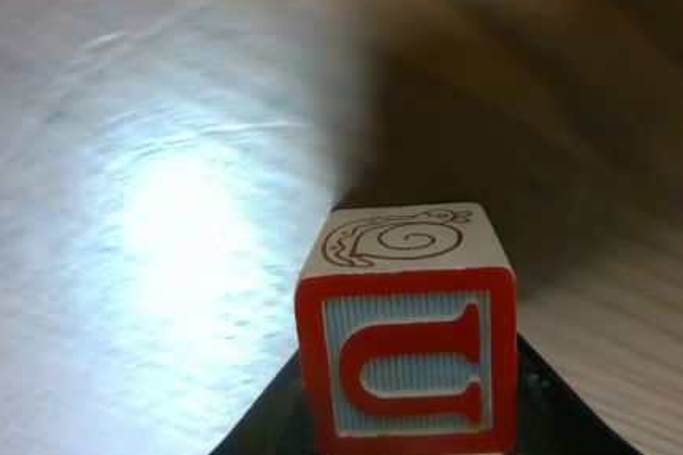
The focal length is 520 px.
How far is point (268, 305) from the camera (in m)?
0.105
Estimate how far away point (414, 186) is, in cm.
9.6
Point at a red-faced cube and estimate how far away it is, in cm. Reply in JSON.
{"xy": [404, 303], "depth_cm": 7.1}
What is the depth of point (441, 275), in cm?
7.0
